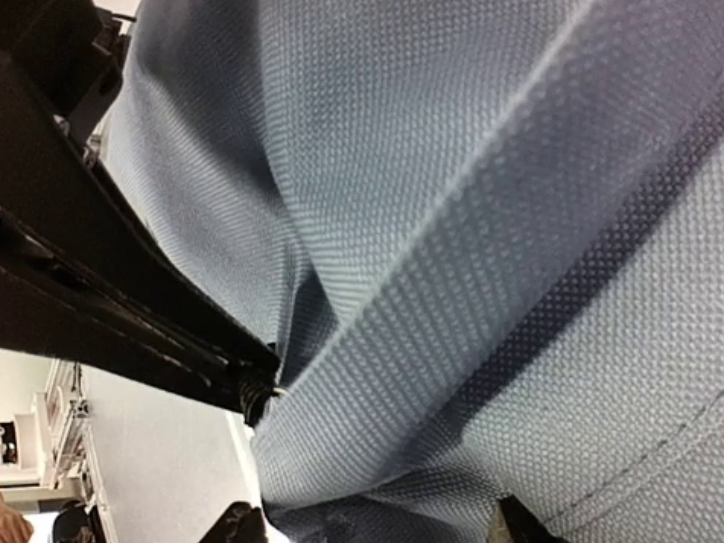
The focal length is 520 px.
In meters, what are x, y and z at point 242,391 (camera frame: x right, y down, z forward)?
(-0.023, 0.023, 0.099)

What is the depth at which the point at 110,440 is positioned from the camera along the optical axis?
0.58m

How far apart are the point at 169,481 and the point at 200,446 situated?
8.8 centimetres

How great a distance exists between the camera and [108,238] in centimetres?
8.1

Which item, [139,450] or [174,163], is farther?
[139,450]

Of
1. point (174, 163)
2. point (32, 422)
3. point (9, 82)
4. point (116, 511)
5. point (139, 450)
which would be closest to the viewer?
point (9, 82)

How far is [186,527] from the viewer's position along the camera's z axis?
401mm

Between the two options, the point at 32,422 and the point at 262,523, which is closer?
the point at 262,523

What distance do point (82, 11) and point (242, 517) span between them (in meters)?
0.12

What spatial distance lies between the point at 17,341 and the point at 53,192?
1.04 inches

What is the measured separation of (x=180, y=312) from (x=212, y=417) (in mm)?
304

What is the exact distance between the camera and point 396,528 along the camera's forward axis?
10.1cm

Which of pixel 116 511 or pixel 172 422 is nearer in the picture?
pixel 172 422

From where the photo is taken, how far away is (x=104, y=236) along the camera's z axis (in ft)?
0.26

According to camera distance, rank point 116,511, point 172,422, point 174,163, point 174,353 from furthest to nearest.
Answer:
1. point 116,511
2. point 172,422
3. point 174,163
4. point 174,353

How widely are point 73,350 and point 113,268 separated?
0.02 metres

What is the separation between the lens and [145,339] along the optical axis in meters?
0.09

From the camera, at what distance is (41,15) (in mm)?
100

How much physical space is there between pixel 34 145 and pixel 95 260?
22 mm

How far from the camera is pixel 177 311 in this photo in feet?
0.29

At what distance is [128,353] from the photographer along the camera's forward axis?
86 millimetres

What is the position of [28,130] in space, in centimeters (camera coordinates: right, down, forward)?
(-5.3, -2.2, 7.0)

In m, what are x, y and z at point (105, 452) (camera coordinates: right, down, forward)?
(-0.334, 0.236, 0.601)
